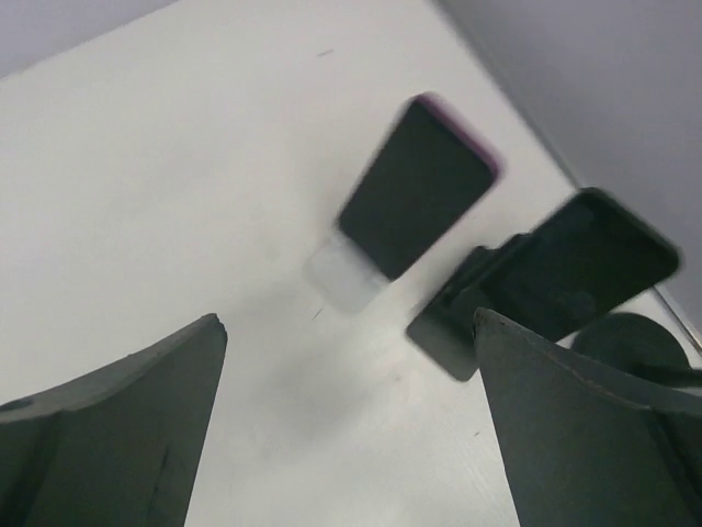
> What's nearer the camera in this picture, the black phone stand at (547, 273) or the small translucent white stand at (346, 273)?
The black phone stand is nearer the lens.
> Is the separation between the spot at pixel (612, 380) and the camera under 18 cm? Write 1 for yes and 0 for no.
1
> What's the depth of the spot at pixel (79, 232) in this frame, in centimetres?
Around 38.6 cm.
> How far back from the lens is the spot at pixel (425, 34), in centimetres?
Roughly 45.8 cm.
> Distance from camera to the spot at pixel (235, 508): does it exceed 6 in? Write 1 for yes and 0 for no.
1
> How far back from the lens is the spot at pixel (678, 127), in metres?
Around 0.363 m.
